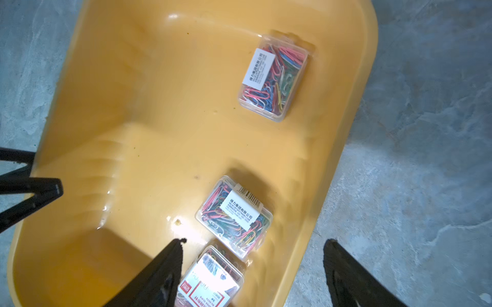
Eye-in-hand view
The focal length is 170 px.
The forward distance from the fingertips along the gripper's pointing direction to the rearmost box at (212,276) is 4.7 centimeters.
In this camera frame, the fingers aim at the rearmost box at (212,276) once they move down.
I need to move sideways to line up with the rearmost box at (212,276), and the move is 4.1 centimeters left.
